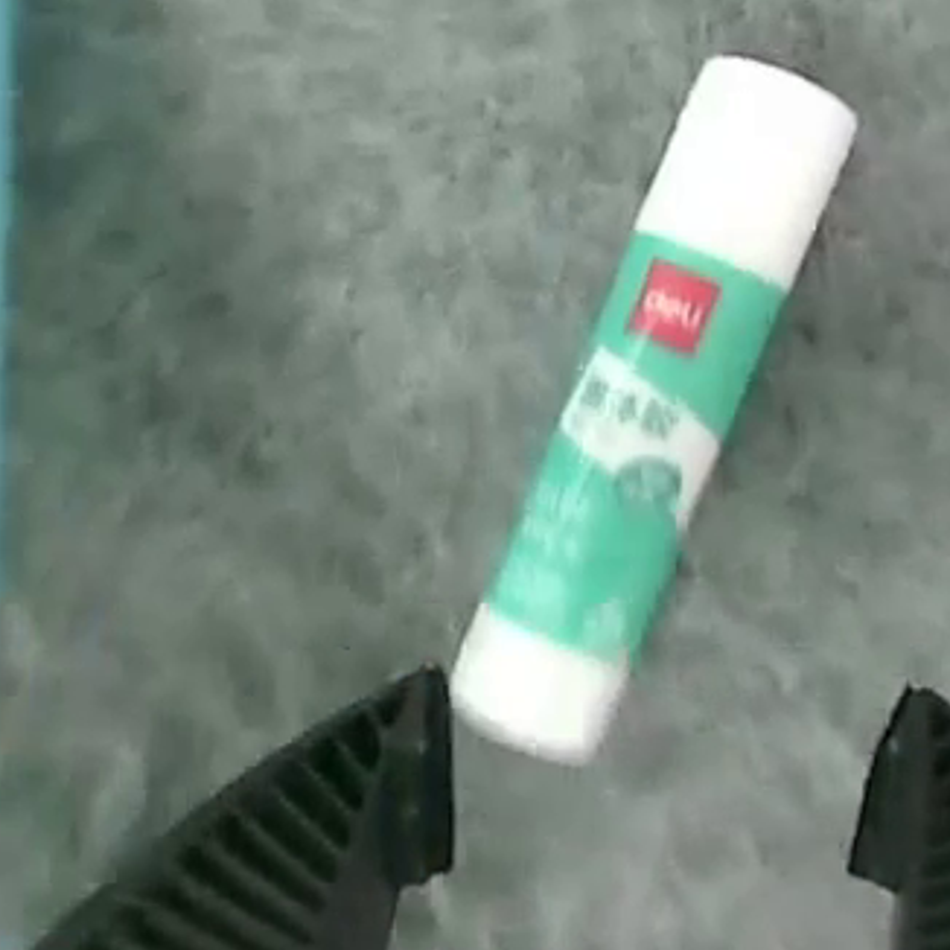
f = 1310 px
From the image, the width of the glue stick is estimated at 2 centimeters.
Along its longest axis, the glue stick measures 9 centimeters.
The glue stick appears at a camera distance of 16 centimeters.
